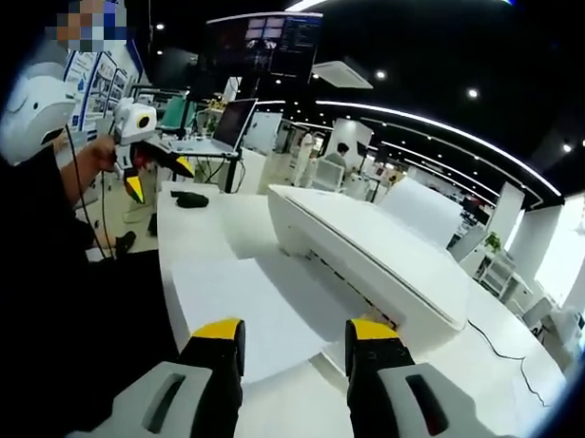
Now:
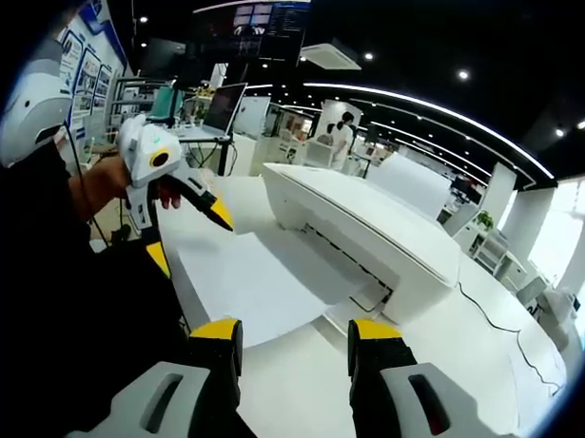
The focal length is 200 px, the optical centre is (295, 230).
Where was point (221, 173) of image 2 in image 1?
[227, 189]
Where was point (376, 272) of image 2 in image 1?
[380, 306]
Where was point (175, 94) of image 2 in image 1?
[187, 105]
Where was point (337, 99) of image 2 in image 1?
[348, 118]
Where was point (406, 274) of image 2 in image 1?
[413, 314]
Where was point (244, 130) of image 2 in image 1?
[256, 146]
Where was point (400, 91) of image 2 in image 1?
[411, 111]
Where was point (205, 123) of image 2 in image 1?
[215, 137]
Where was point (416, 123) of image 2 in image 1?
[425, 144]
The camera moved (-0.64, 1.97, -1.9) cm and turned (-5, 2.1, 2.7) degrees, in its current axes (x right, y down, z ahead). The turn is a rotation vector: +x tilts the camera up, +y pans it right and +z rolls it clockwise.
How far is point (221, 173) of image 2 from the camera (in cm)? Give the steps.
Match in image 1: (227, 189)
Lens distortion: too large to triangulate
Depth ≈ 95.9 cm
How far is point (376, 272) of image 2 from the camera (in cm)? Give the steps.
Match in image 1: (380, 306)
Lens distortion: too large to triangulate
Depth ≈ 33.9 cm
